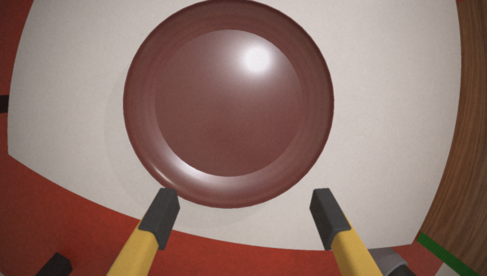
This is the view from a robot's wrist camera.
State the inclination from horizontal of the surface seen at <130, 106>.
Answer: 50°
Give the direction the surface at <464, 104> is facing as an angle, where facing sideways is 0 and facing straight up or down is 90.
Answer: 0°
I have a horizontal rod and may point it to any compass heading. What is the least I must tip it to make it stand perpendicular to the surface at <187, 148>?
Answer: 90°
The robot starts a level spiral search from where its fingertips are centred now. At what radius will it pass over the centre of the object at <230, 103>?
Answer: 4.3 centimetres
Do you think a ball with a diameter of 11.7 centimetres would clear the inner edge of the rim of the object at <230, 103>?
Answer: yep
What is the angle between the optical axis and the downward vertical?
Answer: 11°
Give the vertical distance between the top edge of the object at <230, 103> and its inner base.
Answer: 2.1 centimetres
